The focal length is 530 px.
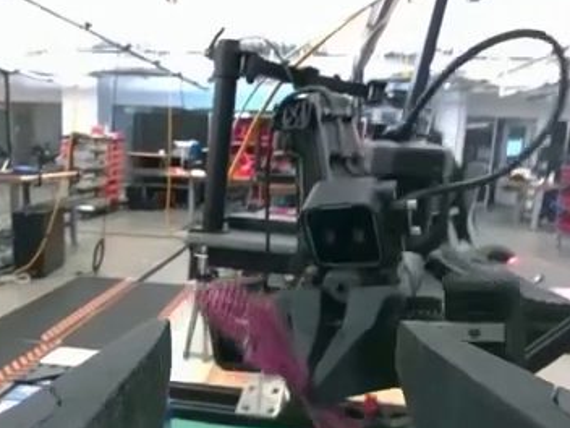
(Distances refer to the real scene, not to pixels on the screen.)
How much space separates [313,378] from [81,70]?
18.527ft

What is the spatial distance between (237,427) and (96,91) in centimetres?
534.0

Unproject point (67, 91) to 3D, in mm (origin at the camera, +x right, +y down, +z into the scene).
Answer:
(-2244, -1256, 5288)

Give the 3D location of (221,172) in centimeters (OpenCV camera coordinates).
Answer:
(-13.7, -8.5, 110.3)

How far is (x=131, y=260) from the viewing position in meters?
4.654

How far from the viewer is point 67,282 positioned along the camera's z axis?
3.963 metres

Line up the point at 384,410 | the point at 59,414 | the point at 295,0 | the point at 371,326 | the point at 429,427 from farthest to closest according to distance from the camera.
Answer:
the point at 295,0
the point at 384,410
the point at 371,326
the point at 429,427
the point at 59,414

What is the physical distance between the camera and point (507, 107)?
4831 millimetres

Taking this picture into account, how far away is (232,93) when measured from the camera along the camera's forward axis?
108.8 centimetres

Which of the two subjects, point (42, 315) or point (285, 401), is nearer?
point (285, 401)

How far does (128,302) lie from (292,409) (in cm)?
316.4

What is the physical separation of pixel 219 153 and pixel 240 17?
13.059ft

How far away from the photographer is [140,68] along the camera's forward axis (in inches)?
212.19

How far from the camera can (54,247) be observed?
413.2cm

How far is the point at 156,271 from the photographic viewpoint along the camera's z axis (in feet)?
14.462

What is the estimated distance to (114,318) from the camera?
3.253m

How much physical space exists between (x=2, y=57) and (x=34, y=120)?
0.735m

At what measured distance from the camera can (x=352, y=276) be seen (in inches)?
12.93

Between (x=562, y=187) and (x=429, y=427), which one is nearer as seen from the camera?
(x=429, y=427)

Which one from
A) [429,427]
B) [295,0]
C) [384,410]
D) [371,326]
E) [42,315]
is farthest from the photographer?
[295,0]

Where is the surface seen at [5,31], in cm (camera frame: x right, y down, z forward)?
(-275.1, -179.4, 502.8)

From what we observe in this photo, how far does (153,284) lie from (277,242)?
126.26 inches

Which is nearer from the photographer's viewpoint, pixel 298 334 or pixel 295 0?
pixel 298 334
